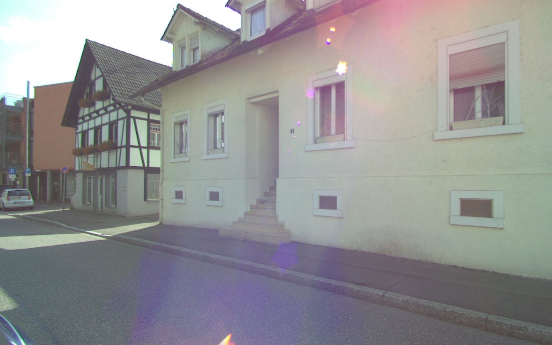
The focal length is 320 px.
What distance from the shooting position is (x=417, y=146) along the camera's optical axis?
630 centimetres

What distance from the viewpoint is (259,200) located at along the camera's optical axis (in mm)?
9765

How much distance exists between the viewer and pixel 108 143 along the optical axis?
16.3m

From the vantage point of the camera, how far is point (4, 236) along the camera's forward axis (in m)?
10.4

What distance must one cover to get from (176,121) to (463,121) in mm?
9520

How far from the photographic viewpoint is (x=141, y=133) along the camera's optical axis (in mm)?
16064

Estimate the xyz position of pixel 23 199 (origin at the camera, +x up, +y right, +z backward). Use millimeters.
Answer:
(-1782, -17308, -21871)

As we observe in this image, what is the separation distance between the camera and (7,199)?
69.1ft

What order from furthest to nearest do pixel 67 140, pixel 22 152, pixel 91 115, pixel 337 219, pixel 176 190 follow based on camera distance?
1. pixel 22 152
2. pixel 67 140
3. pixel 91 115
4. pixel 176 190
5. pixel 337 219

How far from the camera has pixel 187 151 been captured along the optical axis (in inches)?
455

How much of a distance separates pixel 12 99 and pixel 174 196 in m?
32.3

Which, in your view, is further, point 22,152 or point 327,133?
point 22,152

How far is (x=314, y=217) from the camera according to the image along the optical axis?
781 centimetres

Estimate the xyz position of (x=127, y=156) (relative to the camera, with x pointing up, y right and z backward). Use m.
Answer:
(0.76, -7.17, -15.54)

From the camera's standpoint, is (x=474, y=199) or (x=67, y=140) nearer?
(x=474, y=199)

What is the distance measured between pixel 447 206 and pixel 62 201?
34519 millimetres

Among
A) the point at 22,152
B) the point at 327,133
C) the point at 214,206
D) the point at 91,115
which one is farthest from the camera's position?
the point at 22,152

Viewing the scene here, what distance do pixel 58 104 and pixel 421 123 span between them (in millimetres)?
32349

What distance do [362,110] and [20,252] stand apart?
8667 millimetres

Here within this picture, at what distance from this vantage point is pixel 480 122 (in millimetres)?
5629

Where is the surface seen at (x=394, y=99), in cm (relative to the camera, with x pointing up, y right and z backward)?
(146, 243, -663)

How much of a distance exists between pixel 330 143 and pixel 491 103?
318 cm

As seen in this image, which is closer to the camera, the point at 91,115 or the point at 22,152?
the point at 91,115
